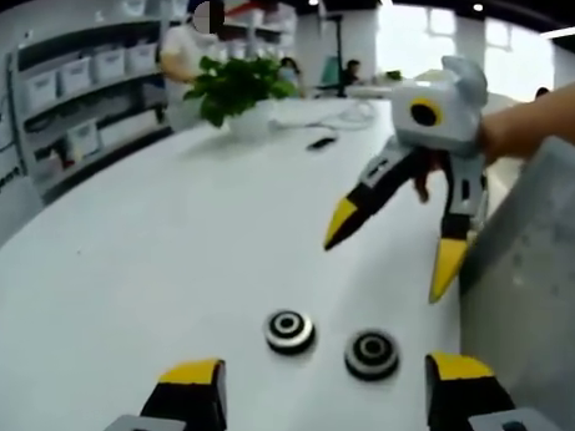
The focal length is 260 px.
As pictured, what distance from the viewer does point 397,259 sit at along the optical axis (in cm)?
28.8

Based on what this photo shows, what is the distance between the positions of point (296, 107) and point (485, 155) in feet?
4.498

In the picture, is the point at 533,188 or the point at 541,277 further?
the point at 533,188

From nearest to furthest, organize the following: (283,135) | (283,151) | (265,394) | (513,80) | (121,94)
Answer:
(265,394), (283,151), (283,135), (121,94), (513,80)

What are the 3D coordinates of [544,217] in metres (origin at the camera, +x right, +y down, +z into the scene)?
(0.240, -0.005, 0.162)

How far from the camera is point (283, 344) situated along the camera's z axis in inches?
7.66

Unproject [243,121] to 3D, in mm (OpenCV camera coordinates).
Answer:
(-146, -304, 813)

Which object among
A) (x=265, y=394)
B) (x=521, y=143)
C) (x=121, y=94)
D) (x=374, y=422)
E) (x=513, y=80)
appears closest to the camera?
(x=374, y=422)

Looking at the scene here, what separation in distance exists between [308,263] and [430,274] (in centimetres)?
14.2

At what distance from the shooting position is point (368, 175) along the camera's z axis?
0.235 m

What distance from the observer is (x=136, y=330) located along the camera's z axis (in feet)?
0.772

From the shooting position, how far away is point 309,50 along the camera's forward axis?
418.9 centimetres

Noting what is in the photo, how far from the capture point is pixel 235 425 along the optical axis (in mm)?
150

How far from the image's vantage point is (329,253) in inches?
12.31

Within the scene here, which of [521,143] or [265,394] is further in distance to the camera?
[521,143]

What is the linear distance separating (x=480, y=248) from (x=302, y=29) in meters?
5.218

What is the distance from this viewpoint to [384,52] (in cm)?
395.3

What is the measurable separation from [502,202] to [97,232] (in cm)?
67.4

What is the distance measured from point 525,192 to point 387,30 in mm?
5152

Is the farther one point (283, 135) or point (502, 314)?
point (283, 135)

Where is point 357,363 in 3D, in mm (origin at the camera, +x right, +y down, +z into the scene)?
(50, 111, 171)

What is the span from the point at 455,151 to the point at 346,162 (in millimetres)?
391

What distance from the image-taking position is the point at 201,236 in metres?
0.380
